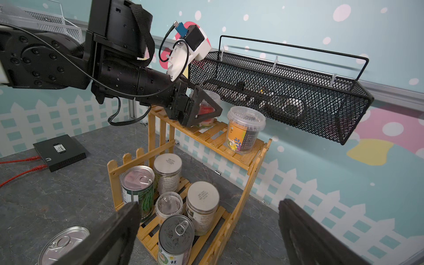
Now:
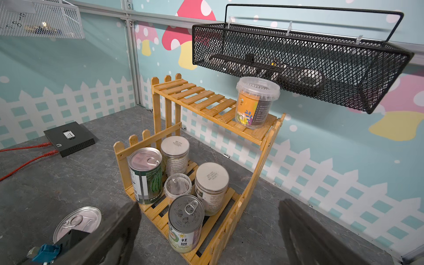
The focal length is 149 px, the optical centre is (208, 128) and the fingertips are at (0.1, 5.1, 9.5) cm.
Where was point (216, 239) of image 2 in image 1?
[205, 262]
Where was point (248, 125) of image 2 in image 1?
[237, 151]
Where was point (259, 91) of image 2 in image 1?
[247, 123]
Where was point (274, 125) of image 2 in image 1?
[261, 151]
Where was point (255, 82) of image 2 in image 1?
[244, 111]
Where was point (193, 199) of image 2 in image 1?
[183, 219]
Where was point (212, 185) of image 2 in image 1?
[203, 205]
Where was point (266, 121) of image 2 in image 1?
[254, 146]
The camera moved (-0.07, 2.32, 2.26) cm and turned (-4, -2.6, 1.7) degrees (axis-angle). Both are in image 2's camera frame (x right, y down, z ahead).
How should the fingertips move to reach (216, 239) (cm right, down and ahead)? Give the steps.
Match in image 1: (205, 262)
Lens distortion: small
Corrected for the turn = (205, 262) rotated by (4, 2.6, -1.7) degrees = (215, 244)
Shift in y = 244 - 239 = 5 px, too small to triangulate
Depth by eye ≈ 22.5 cm
Right of the camera ≈ 1.2 cm
Down from the camera ≈ 15.8 cm
Offset = (right, down, depth) - fingertips = (1.2, 15.8, 22.5) - (0.1, 5.1, 9.5) = (1.1, 10.7, 13.0) cm
Would the fingertips close on that exact spot? no
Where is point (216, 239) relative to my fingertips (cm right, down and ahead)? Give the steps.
Match in image 1: (205, 262)
Lens distortion: small
Corrected for the turn = (205, 262) rotated by (4, 2.6, -1.7) degrees = (215, 244)
Shift in y = 244 - 239 = 5 px, too small to triangulate
Depth by eye ≈ 23.7 cm
Right of the camera ≈ 1.3 cm
Down from the camera ≈ 16.5 cm
Offset = (right, down, depth) - fingertips = (1.3, 16.5, 23.7) - (0.1, 5.1, 9.5) = (1.2, 11.4, 14.2) cm
Would the fingertips close on that exact spot? no
